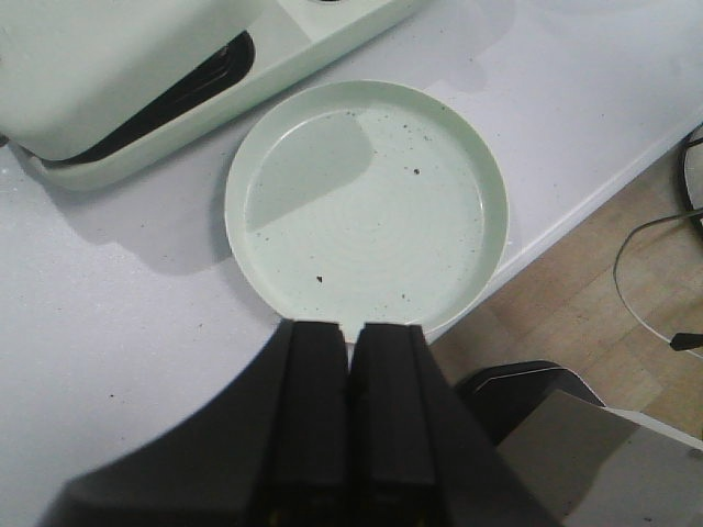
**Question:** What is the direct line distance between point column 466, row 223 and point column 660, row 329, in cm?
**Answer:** 103 centimetres

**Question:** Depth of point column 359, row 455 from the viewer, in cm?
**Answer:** 8 centimetres

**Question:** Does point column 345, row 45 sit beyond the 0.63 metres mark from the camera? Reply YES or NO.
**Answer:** NO

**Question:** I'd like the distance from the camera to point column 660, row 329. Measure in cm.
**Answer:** 118 centimetres

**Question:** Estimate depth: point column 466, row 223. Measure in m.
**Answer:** 0.36 metres

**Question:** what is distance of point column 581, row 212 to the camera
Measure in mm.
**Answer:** 379 millimetres

